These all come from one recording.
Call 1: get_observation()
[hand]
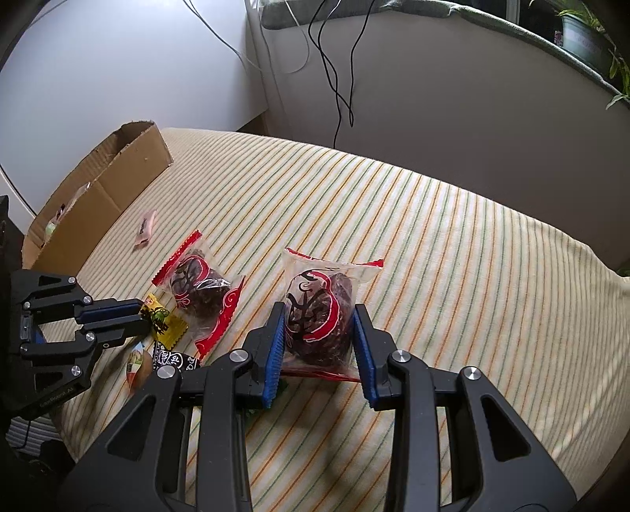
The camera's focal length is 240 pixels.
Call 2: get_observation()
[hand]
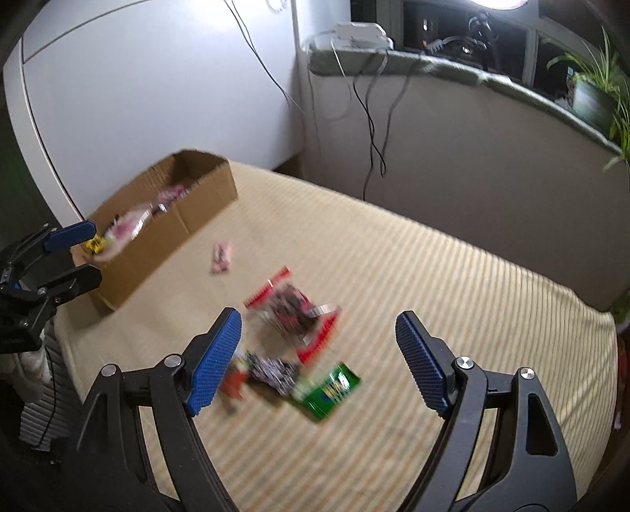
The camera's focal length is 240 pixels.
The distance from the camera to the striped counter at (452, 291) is 218 mm.
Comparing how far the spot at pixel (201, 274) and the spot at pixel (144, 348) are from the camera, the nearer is the spot at pixel (144, 348).
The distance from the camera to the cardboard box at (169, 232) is 262 mm.
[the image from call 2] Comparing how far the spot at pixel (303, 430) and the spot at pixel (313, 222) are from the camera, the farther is the spot at pixel (313, 222).
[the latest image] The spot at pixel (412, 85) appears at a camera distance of 403 mm.
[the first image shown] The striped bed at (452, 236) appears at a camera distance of 159 mm.
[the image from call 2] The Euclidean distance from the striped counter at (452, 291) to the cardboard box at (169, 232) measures 332 mm.
